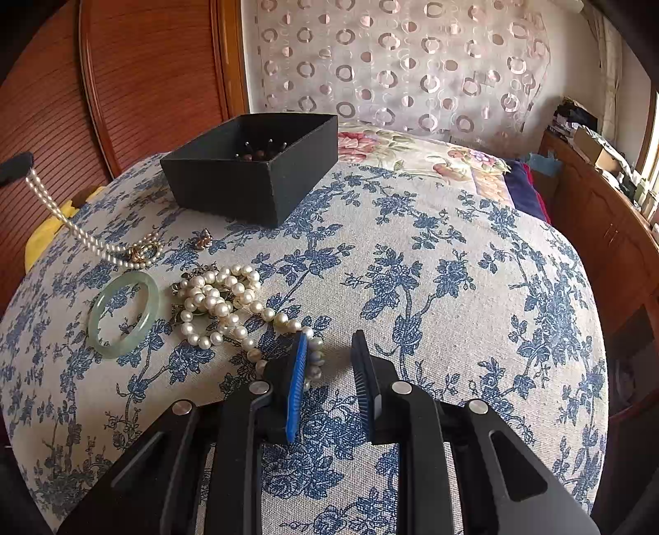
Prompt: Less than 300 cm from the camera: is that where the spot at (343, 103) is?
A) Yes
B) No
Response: A

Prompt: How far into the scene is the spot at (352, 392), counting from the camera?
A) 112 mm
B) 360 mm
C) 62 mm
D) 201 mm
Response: A

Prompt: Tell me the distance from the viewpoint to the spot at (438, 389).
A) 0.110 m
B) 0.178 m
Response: A

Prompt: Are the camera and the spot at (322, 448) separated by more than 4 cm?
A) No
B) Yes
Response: B

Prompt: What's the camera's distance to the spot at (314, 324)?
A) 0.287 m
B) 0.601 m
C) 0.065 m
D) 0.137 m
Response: D

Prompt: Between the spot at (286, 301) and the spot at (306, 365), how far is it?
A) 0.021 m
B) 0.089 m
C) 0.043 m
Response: C

